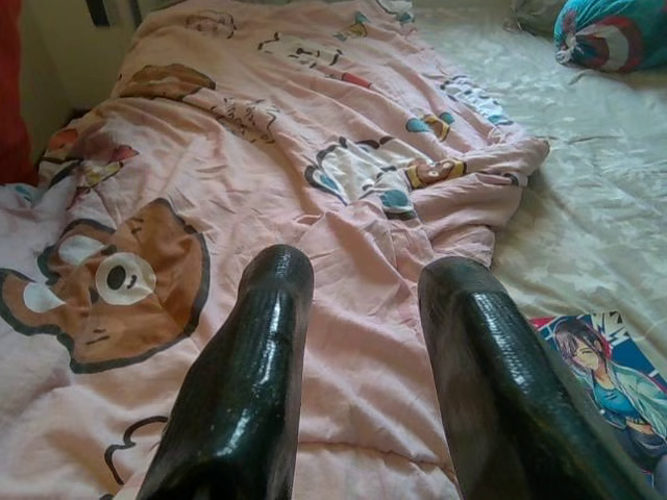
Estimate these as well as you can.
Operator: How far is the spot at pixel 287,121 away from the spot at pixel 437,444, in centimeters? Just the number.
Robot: 48.6
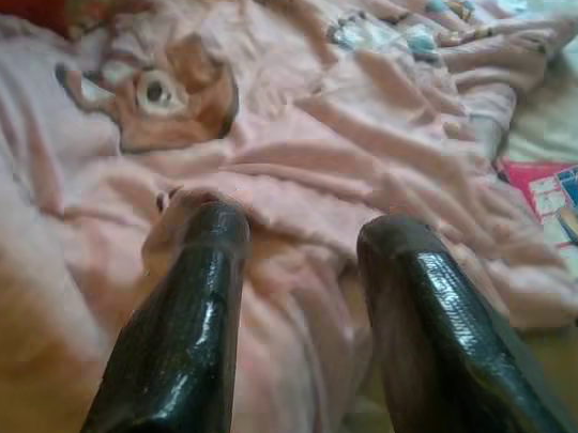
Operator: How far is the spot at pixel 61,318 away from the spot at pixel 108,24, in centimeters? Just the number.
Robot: 54.9
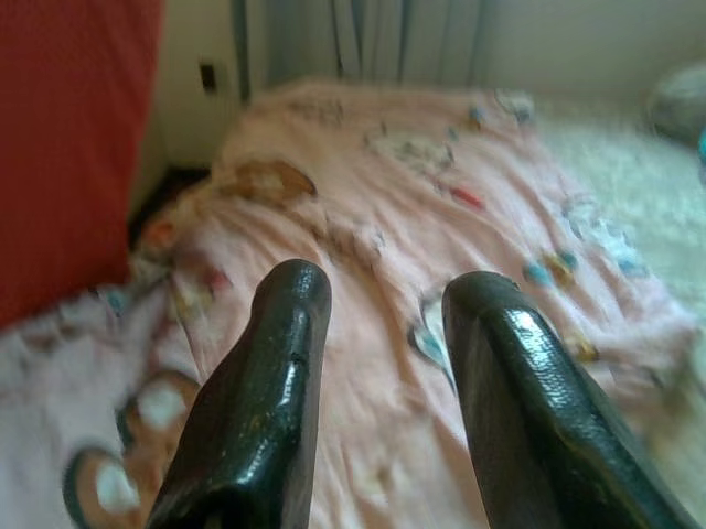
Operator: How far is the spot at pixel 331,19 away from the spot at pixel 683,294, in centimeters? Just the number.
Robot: 101.6
